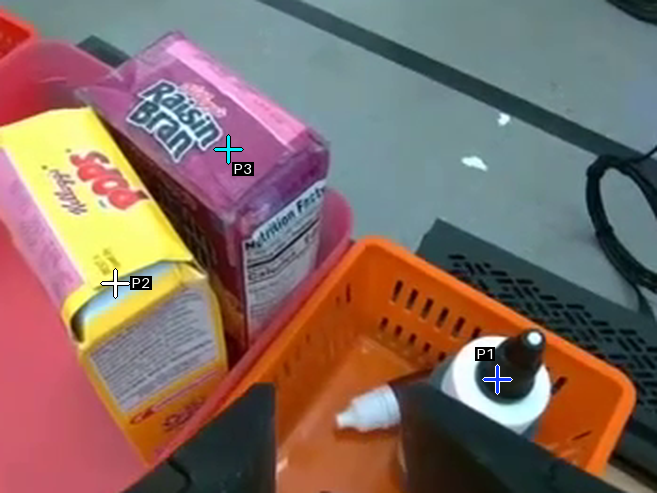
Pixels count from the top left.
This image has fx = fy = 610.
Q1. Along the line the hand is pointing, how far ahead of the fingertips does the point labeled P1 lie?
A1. 49 mm

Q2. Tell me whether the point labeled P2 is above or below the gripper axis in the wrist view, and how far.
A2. 8 mm up

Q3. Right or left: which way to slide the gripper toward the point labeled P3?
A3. left

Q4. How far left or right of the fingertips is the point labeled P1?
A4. 48 mm to the right

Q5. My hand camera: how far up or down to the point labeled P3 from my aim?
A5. 36 mm up

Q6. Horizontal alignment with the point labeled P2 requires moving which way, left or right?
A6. left

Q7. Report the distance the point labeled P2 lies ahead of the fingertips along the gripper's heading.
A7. 45 mm

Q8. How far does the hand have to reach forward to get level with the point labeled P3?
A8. 82 mm

